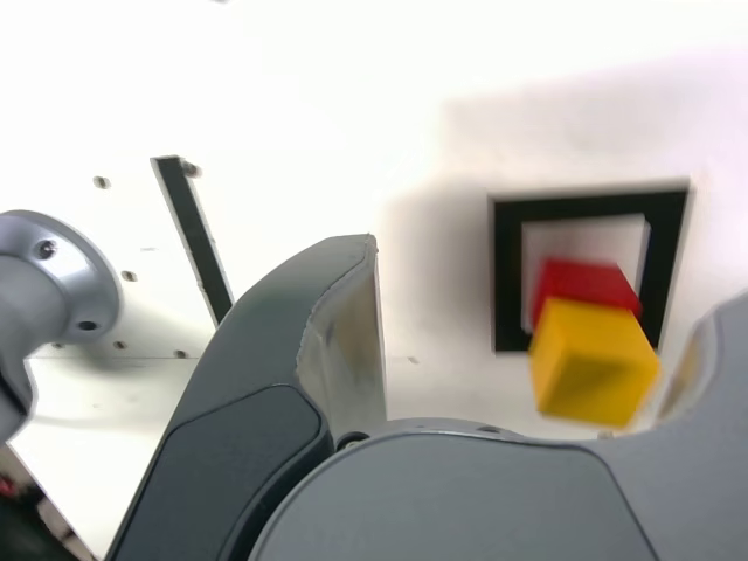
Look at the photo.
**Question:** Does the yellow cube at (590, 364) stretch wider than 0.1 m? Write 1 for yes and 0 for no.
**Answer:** 0

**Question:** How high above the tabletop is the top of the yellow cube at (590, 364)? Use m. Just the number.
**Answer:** 0.081

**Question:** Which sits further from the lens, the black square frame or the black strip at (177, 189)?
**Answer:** black strip

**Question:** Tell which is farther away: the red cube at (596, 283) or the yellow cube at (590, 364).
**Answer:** red cube

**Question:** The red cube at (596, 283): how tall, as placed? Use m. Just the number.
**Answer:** 0.038

